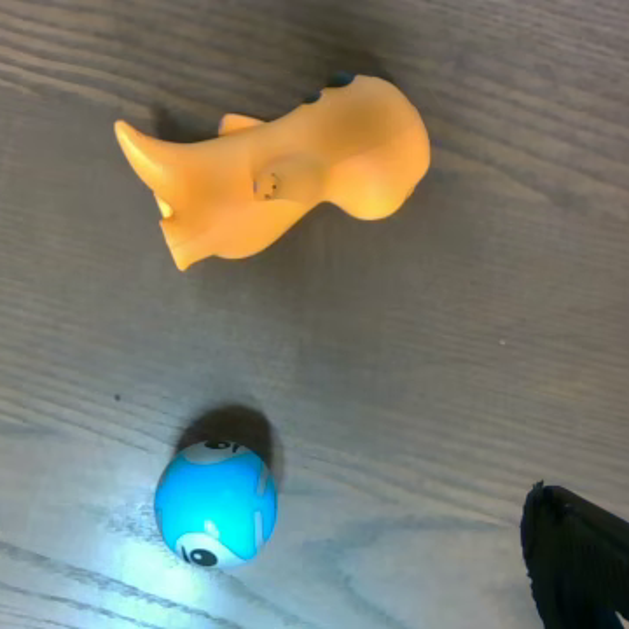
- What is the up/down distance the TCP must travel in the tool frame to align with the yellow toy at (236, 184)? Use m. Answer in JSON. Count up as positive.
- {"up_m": 0.013}
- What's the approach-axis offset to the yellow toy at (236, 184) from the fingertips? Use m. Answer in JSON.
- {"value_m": 0.183}
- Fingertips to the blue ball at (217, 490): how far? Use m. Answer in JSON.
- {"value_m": 0.163}
